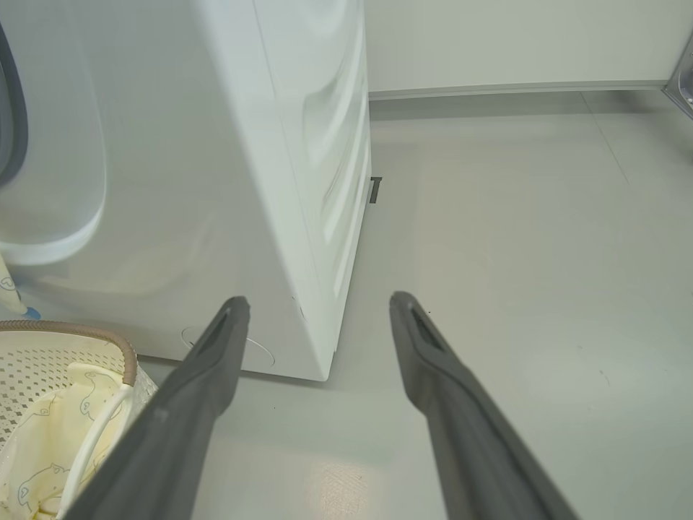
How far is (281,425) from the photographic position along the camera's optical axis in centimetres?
40.2

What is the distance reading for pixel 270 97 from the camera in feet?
0.650

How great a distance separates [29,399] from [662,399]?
0.773 m

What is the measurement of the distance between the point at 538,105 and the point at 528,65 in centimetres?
15.0

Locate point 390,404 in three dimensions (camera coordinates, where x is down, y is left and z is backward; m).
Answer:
(0.164, -0.050, -0.405)

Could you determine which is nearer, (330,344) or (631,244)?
(330,344)

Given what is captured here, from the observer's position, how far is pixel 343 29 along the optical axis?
1.198ft

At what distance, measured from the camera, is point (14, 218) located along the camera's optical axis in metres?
0.291

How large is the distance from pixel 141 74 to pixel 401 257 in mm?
442

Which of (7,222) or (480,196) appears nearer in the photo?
(7,222)

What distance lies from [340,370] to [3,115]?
393mm

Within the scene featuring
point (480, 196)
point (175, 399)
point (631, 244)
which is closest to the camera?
point (175, 399)

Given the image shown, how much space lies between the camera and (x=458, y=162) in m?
0.685

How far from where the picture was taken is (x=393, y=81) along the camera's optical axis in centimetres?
68.9

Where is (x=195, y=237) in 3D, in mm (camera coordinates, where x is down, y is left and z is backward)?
(-16, 104, -238)

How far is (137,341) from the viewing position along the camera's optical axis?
40.9 cm

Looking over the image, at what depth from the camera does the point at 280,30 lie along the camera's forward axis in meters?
0.205
